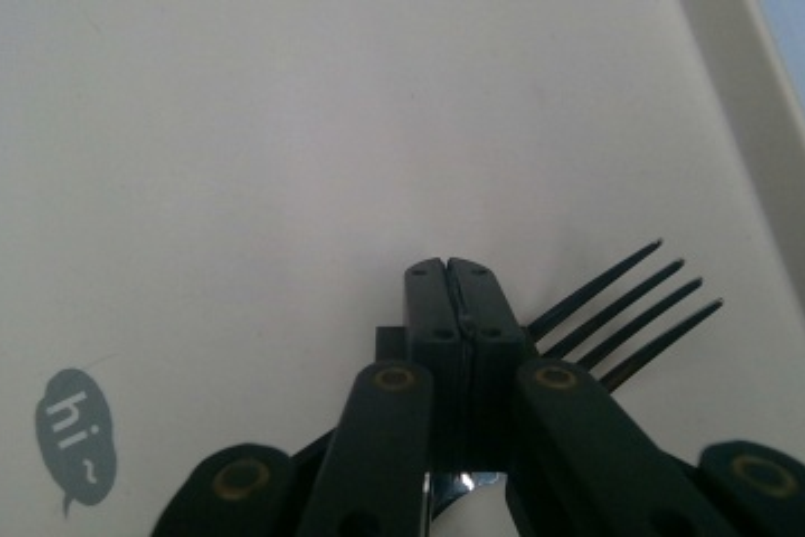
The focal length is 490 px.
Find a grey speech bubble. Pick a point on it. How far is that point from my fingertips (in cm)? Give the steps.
Where the fingertips would meet: at (440, 296), depth ≈ 11.2 cm
Grey speech bubble: at (72, 419), depth ≈ 11.8 cm
Ahead = object depth − fingertip depth = 11.8 − 11.2 = 0.6 cm
Right of the fingertips ≈ -8.9 cm
Down from the fingertips ≈ 3.0 cm
Distance = √(ahead² + right² + down²) = √(0.6² + (-8.9)² + 3.0²) = 9.4 cm
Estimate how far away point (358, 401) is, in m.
0.065
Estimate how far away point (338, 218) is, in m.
0.121
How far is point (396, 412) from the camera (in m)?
0.063
